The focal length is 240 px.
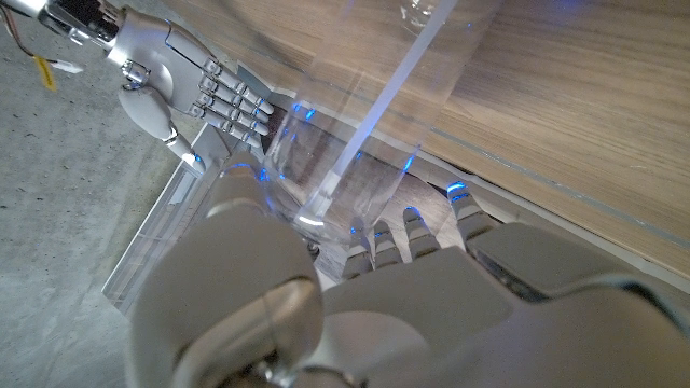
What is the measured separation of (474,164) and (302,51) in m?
0.303

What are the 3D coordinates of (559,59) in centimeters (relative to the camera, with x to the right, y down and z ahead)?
(12.0, -7.6, 13.4)

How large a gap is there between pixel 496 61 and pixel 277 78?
1.999ft

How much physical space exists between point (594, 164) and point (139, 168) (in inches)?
40.97

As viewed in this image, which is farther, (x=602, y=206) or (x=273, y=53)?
(x=273, y=53)

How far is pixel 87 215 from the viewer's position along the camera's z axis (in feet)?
2.362

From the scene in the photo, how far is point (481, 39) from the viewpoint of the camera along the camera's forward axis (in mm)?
152

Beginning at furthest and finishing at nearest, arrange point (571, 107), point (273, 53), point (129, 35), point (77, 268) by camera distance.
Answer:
point (77, 268), point (273, 53), point (129, 35), point (571, 107)

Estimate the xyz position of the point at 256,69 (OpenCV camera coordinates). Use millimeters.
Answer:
(-270, -377, 718)

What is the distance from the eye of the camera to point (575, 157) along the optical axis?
206 millimetres

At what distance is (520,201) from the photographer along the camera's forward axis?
0.375 meters

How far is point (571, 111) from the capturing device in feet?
0.531

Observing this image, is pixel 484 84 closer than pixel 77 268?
Yes

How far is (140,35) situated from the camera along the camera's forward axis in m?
0.287

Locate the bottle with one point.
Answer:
(356, 129)

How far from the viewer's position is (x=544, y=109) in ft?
0.573

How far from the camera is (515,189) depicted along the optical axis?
1.164 ft

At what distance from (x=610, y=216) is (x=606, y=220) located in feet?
0.066
